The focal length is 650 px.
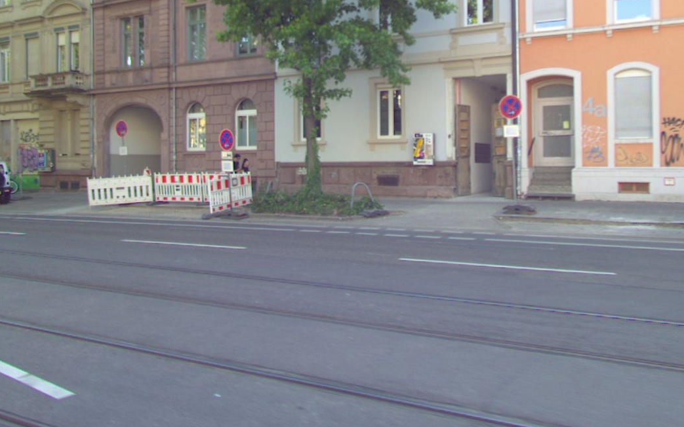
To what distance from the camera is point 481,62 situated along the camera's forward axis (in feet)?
67.1

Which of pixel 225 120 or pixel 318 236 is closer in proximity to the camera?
pixel 318 236

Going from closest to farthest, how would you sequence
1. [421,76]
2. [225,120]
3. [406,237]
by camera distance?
[406,237], [421,76], [225,120]

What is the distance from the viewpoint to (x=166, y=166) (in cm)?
2735

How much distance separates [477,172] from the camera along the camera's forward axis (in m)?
23.5

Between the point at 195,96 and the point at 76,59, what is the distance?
33.5ft

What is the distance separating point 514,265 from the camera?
9.58 meters

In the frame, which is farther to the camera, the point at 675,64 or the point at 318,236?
the point at 675,64

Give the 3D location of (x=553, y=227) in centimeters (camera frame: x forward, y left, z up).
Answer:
(1513, -483, -31)

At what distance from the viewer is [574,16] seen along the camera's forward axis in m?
19.0

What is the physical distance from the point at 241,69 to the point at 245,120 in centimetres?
199

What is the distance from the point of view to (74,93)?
28.6 meters

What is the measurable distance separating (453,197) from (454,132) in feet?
6.84

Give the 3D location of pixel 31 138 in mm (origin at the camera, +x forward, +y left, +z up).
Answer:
(32088, 15437, 3624)

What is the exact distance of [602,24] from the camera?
61.1 feet

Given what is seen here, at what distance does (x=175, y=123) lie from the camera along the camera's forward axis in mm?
26952

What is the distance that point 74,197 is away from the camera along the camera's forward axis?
28.7 m

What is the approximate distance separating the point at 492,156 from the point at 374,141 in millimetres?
5377

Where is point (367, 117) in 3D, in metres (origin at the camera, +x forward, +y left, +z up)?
(22.62, -0.89, 3.25)

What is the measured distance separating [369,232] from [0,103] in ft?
83.5

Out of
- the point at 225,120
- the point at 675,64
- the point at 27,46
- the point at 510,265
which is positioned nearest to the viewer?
the point at 510,265

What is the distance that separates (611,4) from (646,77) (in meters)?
2.28

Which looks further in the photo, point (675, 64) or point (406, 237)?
point (675, 64)
